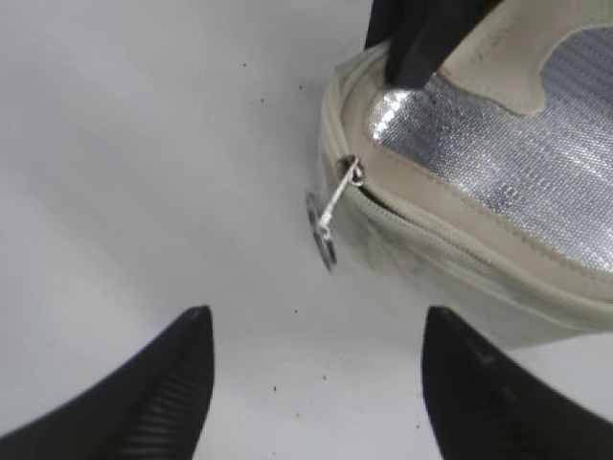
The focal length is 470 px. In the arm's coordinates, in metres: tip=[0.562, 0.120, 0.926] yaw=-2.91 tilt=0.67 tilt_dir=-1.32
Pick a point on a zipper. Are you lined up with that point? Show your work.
Zipper: pixel (449, 248)
Where the gripper would land if lowered vertically: (315, 356)
Error right in the picture ≈ 0.044 m
Error up in the picture ≈ 0.034 m
Picture right, in the arm's axes = (cos(yaw), sin(yaw)) = (cos(-2.91), sin(-2.91)) = (-0.973, -0.230)
Picture up, in the arm's axes = (-sin(yaw), cos(yaw)) = (0.230, -0.973)
Move = error right × picture right + error up × picture up = 0.044 × (-0.973, -0.230) + 0.034 × (0.230, -0.973) = (-0.035, -0.043) m
New position = tip + move = (0.562, 0.120) + (-0.035, -0.043) = (0.527, 0.077) m
Length of the move = √((-0.035)² + (-0.043)²) = 0.055 m
Lined up (within 0.02 m)? 0.055 ≥ 0.02, so no
